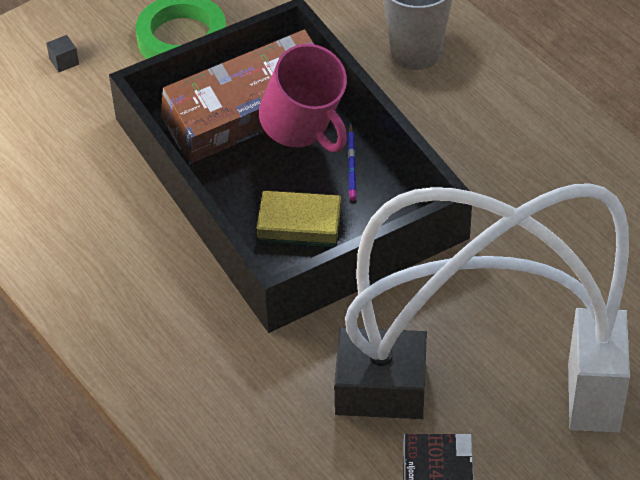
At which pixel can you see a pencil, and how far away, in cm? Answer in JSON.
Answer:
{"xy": [351, 164], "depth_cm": 203.7}

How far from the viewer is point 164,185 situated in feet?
6.665

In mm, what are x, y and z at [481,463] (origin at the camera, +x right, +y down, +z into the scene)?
(164, 227, 1777)

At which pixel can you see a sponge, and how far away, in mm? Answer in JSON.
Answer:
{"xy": [299, 218], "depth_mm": 1962}

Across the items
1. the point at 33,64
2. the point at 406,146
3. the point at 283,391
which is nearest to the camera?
the point at 283,391

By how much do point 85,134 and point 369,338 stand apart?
1.681 feet

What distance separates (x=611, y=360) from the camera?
1.735m

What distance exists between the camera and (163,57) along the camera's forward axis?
2.069 metres

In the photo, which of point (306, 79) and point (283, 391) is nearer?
point (283, 391)

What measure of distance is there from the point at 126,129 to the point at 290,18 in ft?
0.798

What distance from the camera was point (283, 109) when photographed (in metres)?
1.942

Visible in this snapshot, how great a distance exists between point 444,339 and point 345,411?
0.146 m

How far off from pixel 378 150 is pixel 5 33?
51.5 centimetres

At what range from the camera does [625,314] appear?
1.772 meters

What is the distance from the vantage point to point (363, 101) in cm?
205.7

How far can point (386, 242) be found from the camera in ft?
6.209

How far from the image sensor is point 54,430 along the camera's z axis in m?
2.884

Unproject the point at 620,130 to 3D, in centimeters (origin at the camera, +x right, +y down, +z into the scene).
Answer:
(35.7, -13.0, 207.7)

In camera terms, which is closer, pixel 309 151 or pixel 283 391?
pixel 283 391
